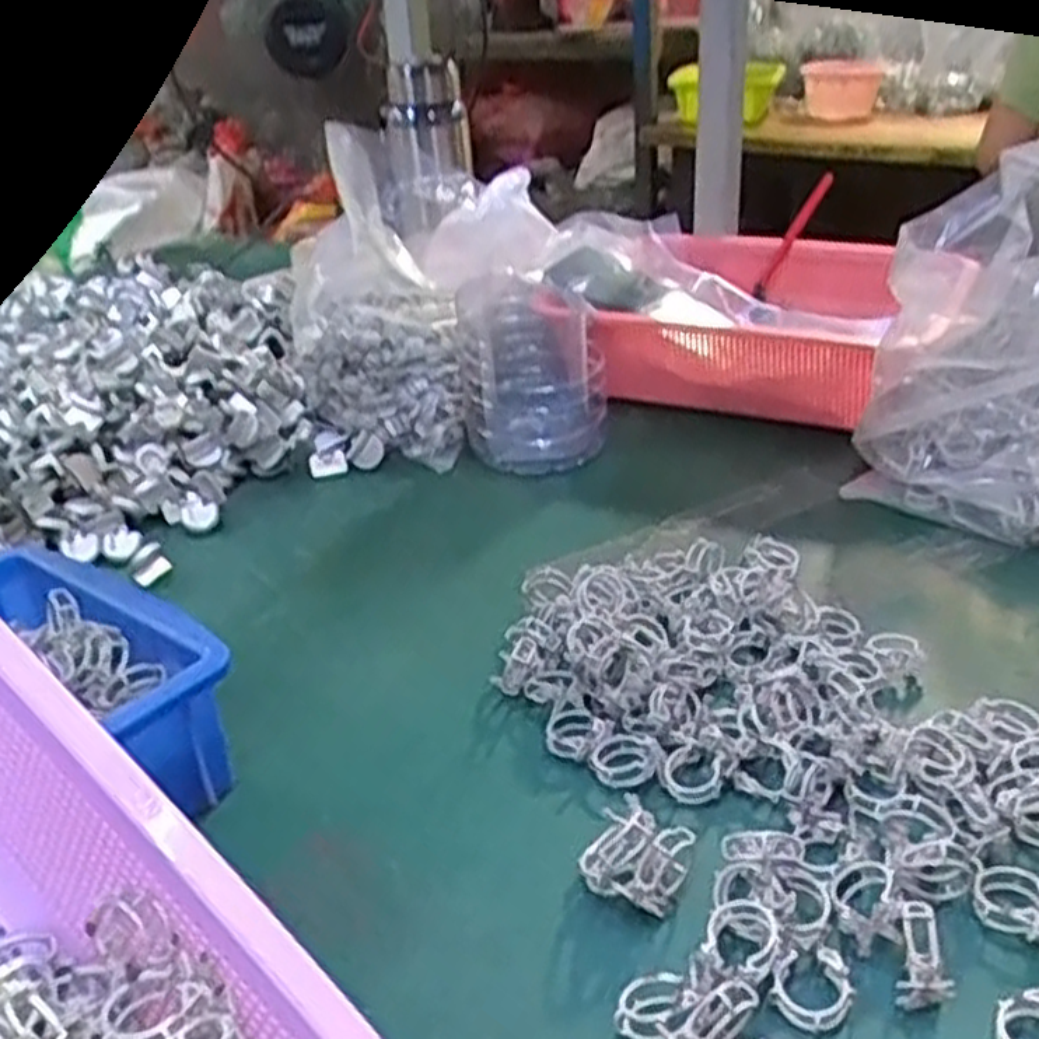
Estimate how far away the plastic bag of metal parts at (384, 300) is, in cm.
75.8
